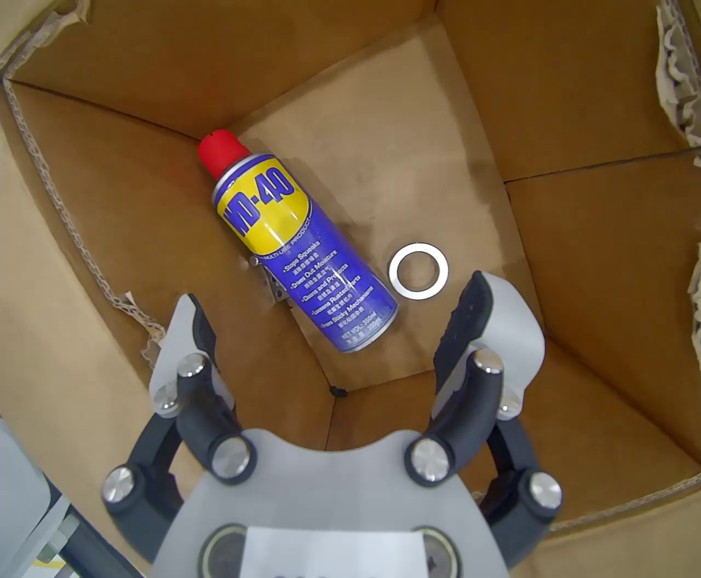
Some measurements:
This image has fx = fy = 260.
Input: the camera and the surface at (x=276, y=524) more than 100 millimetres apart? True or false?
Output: False.
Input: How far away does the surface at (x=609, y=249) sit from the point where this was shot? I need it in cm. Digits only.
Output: 12.4
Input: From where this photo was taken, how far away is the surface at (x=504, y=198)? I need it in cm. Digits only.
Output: 21.0
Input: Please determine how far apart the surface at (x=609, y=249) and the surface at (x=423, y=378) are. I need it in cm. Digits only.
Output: 18.2
